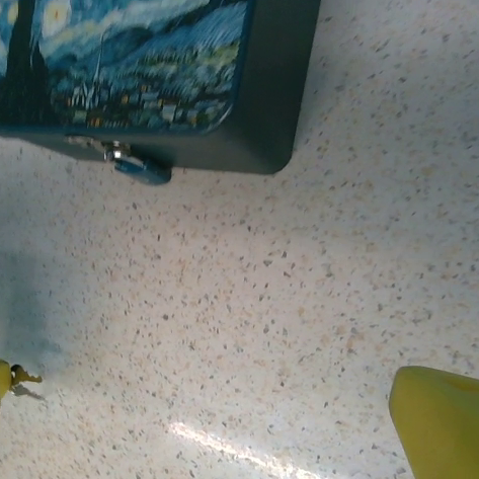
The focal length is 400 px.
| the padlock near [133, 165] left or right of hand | Left |
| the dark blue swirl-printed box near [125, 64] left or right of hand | Left |
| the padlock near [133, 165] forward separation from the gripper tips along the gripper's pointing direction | 6.0 inches |
